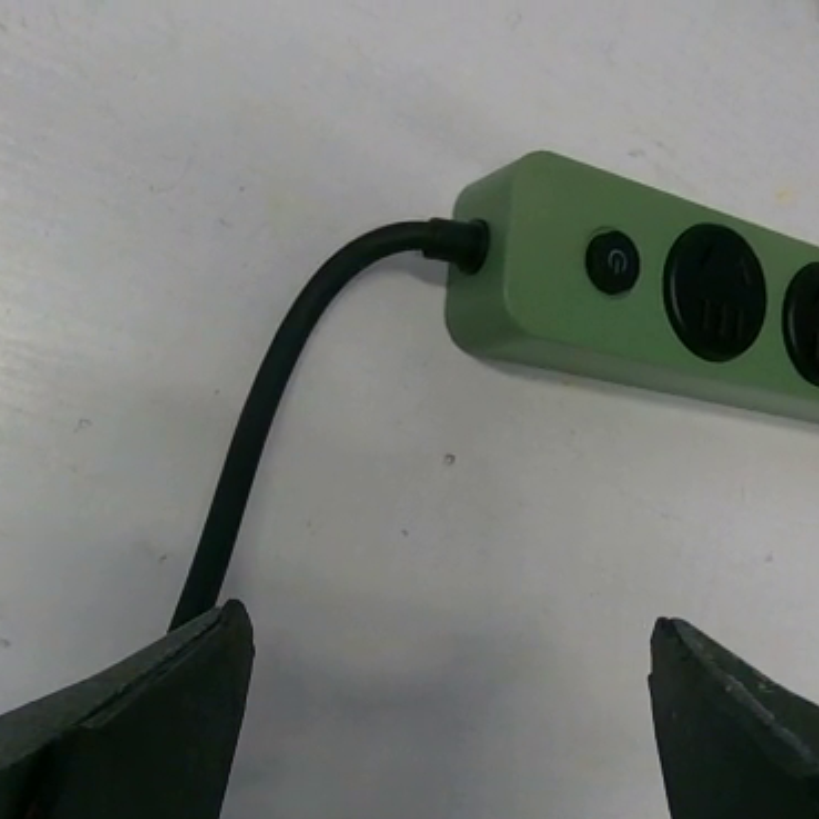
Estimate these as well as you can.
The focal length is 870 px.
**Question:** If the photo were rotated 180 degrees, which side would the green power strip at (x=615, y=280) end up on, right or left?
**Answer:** left

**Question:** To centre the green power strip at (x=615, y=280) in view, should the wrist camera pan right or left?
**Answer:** right

